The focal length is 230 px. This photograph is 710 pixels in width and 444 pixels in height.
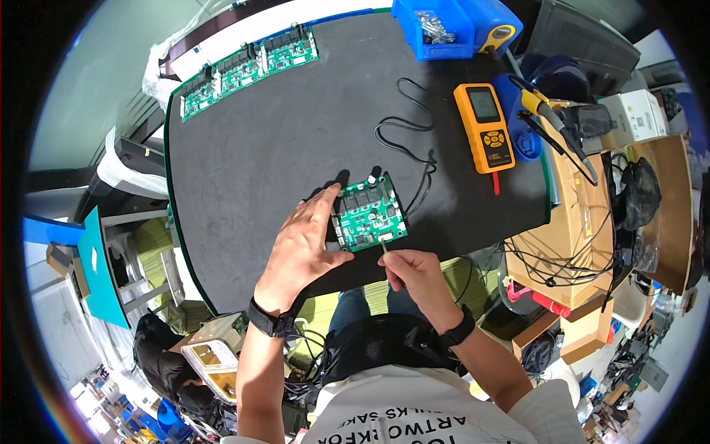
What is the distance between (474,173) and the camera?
0.324m

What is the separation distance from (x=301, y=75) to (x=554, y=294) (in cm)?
80.4

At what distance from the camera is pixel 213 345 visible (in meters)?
0.633

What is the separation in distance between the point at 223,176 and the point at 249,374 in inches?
11.60

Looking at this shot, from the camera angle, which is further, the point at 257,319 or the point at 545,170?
the point at 545,170

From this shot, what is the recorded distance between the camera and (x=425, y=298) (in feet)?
0.872

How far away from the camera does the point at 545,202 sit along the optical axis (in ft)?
1.088

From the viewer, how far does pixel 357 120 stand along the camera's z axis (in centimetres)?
30.8

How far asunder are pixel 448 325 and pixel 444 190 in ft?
0.635

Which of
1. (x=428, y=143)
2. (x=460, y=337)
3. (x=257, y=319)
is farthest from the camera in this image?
(x=428, y=143)

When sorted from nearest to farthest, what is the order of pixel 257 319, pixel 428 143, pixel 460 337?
1. pixel 257 319
2. pixel 460 337
3. pixel 428 143

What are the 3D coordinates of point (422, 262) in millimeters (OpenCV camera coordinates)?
(65, 48, 282)

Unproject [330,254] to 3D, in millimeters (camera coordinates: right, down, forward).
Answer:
(-51, 36, 278)

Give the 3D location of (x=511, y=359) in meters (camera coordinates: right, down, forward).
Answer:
(0.203, 0.194, 0.238)

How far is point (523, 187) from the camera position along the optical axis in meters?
0.329

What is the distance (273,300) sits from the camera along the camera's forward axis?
0.220 metres

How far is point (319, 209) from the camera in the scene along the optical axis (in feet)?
0.851

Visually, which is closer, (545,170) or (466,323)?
(466,323)

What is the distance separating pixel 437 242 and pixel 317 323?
1.096 m

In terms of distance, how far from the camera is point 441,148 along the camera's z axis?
1.048 feet

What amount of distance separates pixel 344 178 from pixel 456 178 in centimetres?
16.9

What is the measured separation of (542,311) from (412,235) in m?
0.934

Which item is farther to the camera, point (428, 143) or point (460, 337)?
point (428, 143)
